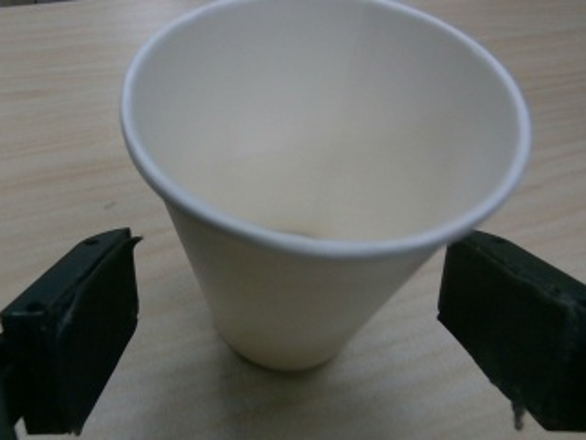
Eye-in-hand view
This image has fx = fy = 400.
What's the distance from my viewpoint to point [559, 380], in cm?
7.0 centimetres
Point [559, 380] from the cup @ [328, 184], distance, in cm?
8.3 centimetres
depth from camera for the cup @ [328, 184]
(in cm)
13.6 centimetres
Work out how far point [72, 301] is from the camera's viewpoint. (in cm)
6.6 centimetres
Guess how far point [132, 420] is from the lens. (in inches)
4.7 inches
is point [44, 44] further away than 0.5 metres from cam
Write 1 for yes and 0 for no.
0
